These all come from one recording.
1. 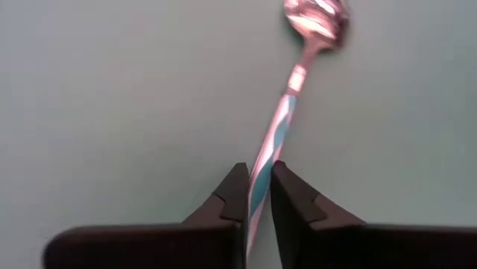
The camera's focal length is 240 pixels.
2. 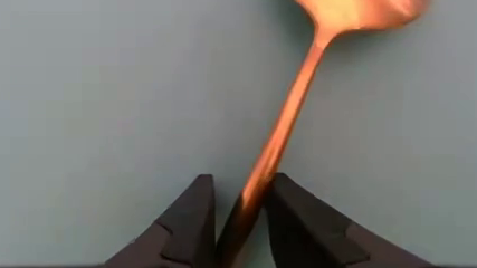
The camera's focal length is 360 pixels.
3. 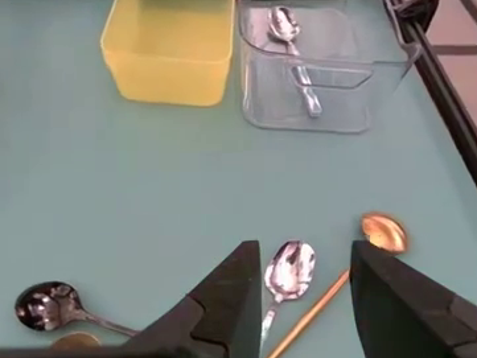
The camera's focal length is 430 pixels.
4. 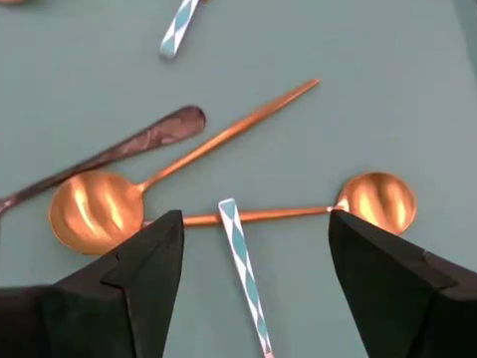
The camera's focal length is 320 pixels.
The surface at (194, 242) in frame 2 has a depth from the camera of 0.07m.
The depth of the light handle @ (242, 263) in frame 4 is 0.21m.
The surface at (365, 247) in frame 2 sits 0.07m from the camera.
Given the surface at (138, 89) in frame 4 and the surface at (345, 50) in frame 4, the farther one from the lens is the surface at (345, 50) in frame 4.
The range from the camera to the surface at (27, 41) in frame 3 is 0.52m.
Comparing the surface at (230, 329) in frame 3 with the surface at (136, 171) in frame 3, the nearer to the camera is the surface at (230, 329) in frame 3.
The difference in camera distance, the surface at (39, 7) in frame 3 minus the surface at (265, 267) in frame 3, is 0.19m.
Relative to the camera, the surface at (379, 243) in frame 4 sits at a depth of 0.08m.
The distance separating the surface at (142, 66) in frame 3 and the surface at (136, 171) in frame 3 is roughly 0.10m.
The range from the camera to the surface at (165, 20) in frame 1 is 0.11m.
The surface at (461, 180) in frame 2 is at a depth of 0.10m.
